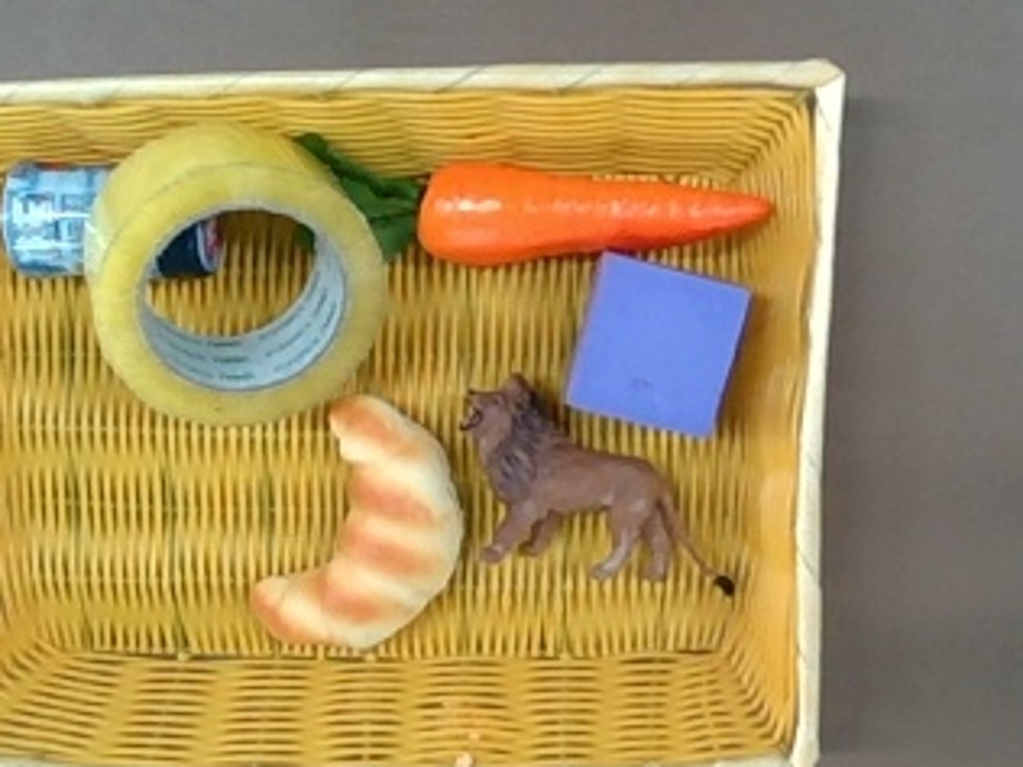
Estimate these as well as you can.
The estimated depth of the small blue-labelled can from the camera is 20 inches.
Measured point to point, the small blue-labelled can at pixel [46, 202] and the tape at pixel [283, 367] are 4 inches apart.
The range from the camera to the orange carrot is 20 inches.
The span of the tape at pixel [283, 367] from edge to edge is 4 inches.
